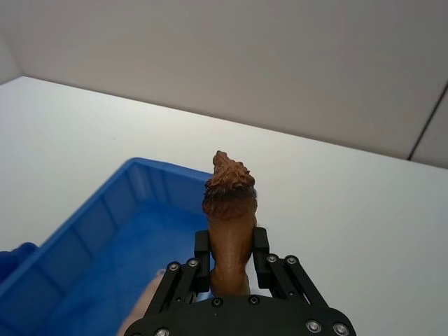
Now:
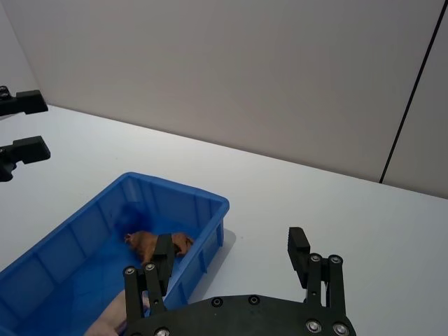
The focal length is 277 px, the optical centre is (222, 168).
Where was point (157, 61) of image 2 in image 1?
[155, 24]
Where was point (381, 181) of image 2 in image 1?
[410, 158]
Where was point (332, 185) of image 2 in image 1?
[357, 165]
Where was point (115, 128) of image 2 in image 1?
[109, 103]
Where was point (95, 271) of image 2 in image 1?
[105, 275]
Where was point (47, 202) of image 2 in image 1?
[40, 193]
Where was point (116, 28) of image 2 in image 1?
out of view
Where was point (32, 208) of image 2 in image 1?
[24, 200]
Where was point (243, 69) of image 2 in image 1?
[258, 33]
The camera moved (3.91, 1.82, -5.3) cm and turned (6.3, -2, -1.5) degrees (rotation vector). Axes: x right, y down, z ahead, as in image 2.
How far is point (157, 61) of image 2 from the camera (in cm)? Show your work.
Same point in image 1: (155, 24)
Lens distortion: small
Without the rotation = (155, 24) rotated by (-6.3, 2, 1.5) degrees = (171, 60)
Parallax in x = 171 - 157 = 14 px
Pixels from centre = 171 - 222 = -51 px
Depth = (focal length * move right - pixels from centre * move ahead) / parallax = (277 * 3.91 - (-51) * (-5.3)) / 14 = (1083.07 - 270.3) / 14 = 812.77 / 14 = 58.1 cm
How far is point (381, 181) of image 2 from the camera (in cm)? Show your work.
Same point in image 1: (410, 158)
Lens distortion: small
Without the rotation = (410, 158) rotated by (-6.3, 2, 1.5) degrees = (425, 194)
Parallax in x = 425 - 381 = 44 px
Pixels from centre = 425 - 222 = 203 px
Depth = (focal length * move right - pixels from centre * move ahead) / parallax = (277 * 3.91 - 203 * (-5.3)) / 44 = (1083.07 - (-1075.9)) / 44 = 2158.97 / 44 = 49.1 cm
